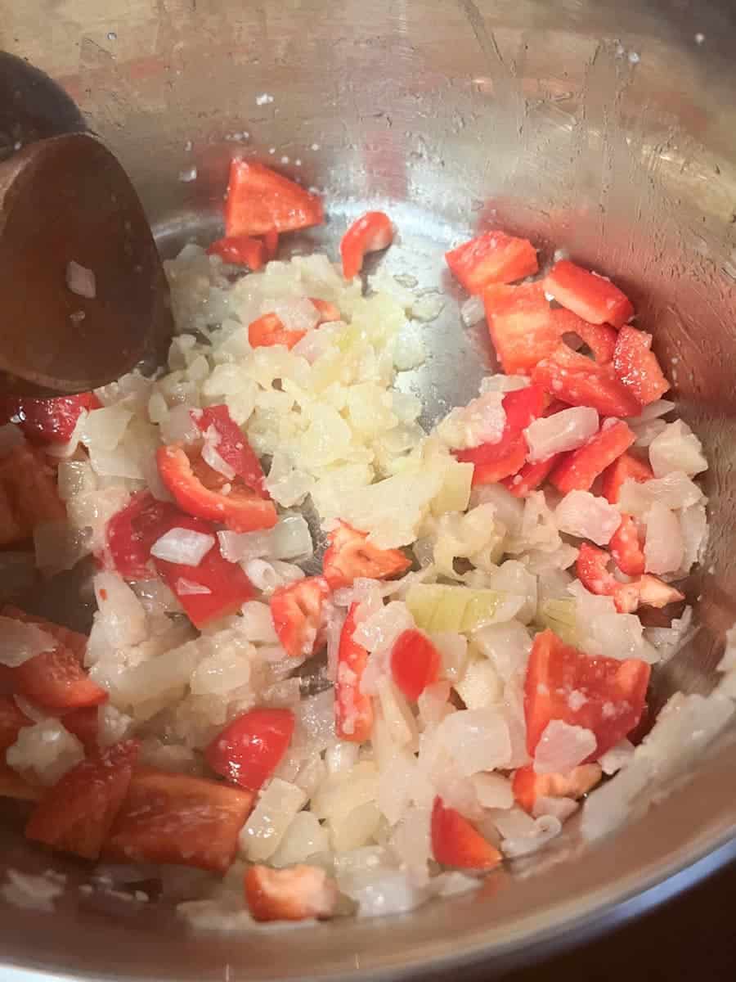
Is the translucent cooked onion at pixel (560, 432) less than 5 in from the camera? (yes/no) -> no
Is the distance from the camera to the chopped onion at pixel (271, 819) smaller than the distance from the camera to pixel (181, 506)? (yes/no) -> yes
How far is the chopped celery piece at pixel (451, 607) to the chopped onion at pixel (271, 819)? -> about 2 in
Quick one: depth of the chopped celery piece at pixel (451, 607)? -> about 11 in
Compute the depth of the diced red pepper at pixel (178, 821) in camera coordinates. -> about 10 in
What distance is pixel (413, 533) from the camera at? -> about 12 in
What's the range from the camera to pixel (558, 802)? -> about 10 in
